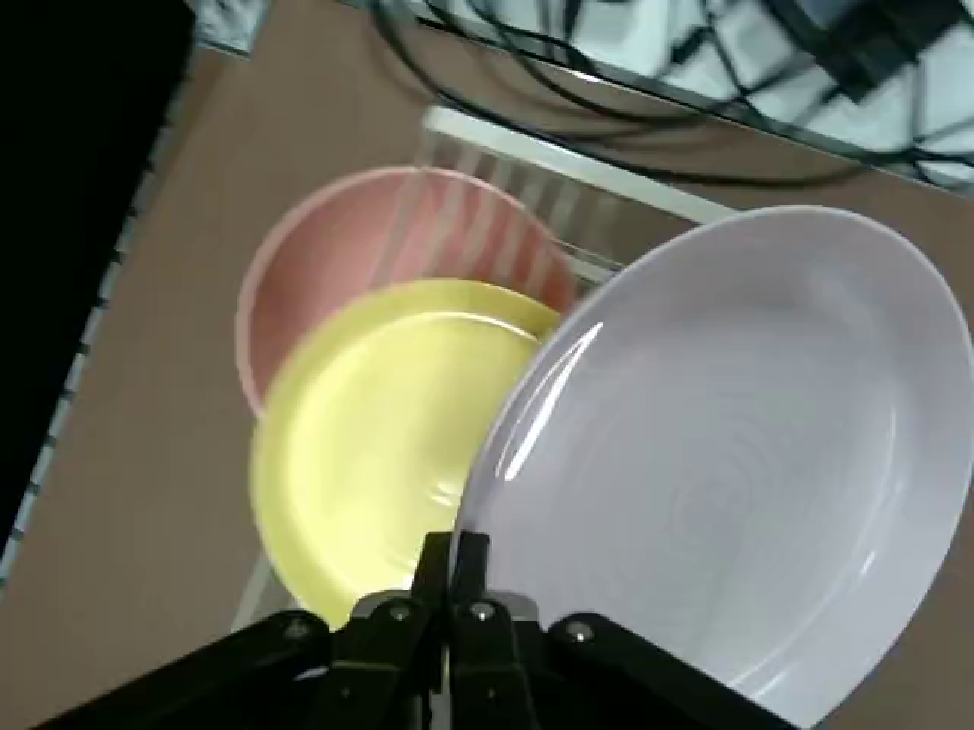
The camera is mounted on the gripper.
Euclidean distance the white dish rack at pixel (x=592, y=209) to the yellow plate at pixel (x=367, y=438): 27 cm
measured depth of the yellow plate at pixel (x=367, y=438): 31 cm
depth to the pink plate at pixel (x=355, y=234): 39 cm
